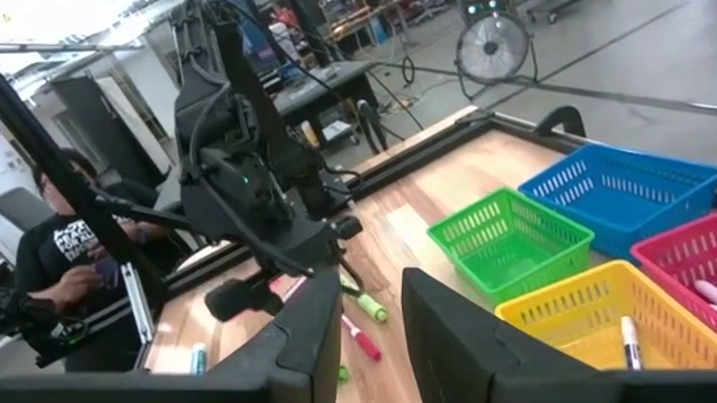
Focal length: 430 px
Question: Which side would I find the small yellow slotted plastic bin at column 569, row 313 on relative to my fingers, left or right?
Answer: right

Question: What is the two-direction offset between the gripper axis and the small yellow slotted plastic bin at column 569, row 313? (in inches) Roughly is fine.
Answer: 8 inches right; 6 inches down

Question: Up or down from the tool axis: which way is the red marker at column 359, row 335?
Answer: down

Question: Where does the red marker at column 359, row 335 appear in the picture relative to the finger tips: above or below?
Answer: below

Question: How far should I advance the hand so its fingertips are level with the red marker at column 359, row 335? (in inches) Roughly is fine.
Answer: ~12 inches

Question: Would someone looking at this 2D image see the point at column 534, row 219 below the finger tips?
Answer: no

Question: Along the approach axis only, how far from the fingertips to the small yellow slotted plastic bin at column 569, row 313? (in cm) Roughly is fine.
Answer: ~21 centimetres

